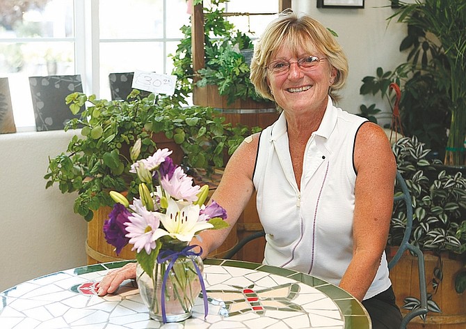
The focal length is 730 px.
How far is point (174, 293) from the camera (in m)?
1.591
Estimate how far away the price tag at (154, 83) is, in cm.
326.4
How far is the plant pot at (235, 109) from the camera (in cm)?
328.7
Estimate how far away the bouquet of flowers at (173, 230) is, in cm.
153.4
